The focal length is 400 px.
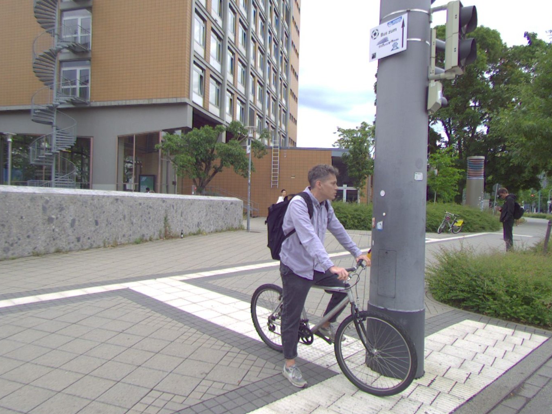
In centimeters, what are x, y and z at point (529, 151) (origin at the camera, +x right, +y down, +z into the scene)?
(612, -130, 1024)

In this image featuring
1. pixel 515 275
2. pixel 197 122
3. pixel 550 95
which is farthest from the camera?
pixel 197 122

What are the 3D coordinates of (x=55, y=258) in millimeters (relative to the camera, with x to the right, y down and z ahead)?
(-4441, 996, 7841)

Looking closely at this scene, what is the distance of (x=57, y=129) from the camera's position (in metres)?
28.0

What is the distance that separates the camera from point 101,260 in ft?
25.4

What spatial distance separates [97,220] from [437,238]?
497 inches

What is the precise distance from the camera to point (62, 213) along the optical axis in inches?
341

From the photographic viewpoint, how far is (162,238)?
469 inches

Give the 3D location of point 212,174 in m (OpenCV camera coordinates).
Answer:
(-4.32, -2.09, 26.84)

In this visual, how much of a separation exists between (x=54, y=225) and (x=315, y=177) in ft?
24.0

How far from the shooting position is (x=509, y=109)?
8891mm

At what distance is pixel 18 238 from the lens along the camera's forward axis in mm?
7701

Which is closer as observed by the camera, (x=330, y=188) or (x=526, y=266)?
(x=330, y=188)

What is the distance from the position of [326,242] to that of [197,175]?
2307cm

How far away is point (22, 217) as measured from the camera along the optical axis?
7763mm

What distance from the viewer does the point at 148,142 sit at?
114ft

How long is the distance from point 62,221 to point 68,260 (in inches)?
53.3

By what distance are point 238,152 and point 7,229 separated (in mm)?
17770

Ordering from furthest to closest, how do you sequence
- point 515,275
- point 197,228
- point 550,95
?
1. point 197,228
2. point 550,95
3. point 515,275

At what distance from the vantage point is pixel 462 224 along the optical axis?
2082 centimetres

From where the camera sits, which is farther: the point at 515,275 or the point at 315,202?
the point at 515,275

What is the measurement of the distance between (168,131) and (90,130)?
5.89 meters
